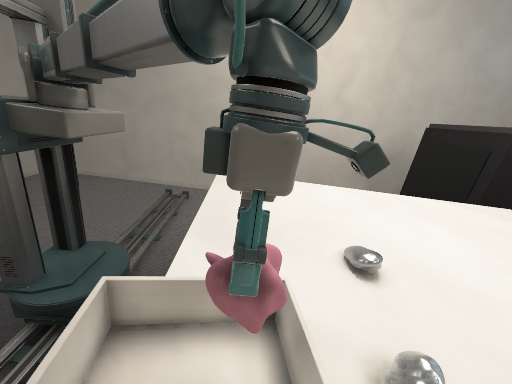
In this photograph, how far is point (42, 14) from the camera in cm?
77.4

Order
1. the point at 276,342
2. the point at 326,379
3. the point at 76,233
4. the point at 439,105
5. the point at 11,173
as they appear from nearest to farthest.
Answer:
the point at 326,379 → the point at 276,342 → the point at 11,173 → the point at 76,233 → the point at 439,105

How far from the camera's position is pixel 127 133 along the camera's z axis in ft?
8.565

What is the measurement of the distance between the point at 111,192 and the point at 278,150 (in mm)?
2775

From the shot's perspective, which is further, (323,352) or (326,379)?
(323,352)

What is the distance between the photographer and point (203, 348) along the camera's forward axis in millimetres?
294

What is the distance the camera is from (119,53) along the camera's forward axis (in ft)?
0.936

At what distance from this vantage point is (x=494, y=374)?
32.5 centimetres

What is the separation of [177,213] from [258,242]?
6.958 feet

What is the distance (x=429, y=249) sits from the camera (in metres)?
0.677

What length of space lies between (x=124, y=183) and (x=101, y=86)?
1.136 metres

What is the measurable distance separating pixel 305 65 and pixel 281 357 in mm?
354

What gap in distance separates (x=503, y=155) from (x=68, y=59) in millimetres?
2356

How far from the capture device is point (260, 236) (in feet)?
0.562

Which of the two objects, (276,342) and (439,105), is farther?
(439,105)

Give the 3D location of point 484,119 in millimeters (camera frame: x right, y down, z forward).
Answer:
(2940, -933, 2723)

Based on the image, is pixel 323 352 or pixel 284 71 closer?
pixel 284 71

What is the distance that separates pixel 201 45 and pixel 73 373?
35.3cm

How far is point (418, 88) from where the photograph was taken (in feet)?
8.416

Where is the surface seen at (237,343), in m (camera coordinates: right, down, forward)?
(-0.027, 0.220, 0.307)

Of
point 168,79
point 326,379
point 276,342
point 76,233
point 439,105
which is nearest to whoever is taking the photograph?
point 326,379

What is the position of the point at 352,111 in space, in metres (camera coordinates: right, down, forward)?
(1.197, -0.999, 2.626)

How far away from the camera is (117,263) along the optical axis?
3.516 ft
